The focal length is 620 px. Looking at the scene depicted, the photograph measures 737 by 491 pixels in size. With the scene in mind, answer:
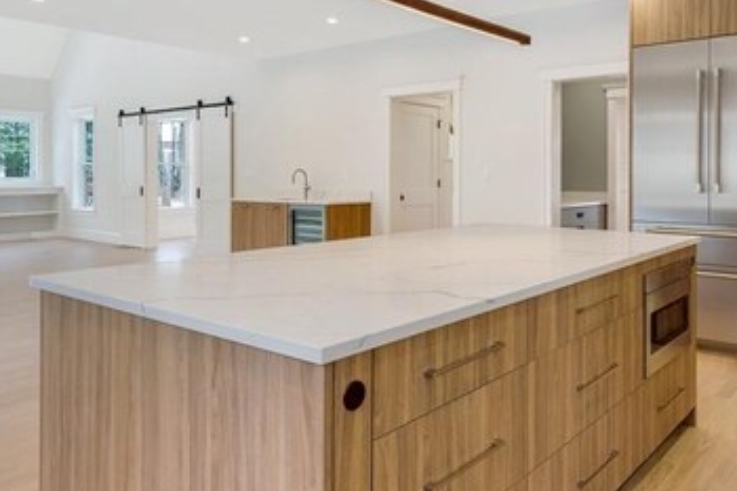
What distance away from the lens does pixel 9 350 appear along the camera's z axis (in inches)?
174

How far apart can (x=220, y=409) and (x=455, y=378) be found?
1.64ft

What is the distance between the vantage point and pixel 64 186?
37.1 feet

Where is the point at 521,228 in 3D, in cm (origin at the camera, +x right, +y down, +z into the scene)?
(80, -9, 313)

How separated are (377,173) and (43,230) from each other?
7.31 meters

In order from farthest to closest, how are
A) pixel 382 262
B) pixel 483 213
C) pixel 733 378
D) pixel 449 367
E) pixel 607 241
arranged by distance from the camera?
pixel 483 213
pixel 733 378
pixel 607 241
pixel 382 262
pixel 449 367

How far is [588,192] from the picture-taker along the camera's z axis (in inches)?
279

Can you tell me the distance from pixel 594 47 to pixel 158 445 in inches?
181

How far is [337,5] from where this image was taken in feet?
17.6

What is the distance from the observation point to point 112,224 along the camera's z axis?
1022 cm

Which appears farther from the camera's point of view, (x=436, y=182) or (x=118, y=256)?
(x=118, y=256)

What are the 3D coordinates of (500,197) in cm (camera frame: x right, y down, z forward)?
(124, -46, 560)

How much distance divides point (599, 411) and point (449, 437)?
32.6 inches

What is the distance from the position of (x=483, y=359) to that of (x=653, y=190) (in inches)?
120

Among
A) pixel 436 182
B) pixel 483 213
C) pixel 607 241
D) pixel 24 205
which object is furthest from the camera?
pixel 24 205

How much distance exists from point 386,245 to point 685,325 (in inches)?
54.2

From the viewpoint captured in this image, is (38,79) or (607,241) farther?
(38,79)

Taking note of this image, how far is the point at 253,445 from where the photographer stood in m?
1.28

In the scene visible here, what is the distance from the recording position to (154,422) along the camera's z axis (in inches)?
59.2

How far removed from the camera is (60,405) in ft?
5.91

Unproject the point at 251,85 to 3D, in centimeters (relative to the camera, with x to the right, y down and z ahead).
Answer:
(-147, -210, 806)

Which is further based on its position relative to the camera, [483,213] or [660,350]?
[483,213]

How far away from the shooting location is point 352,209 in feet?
21.2
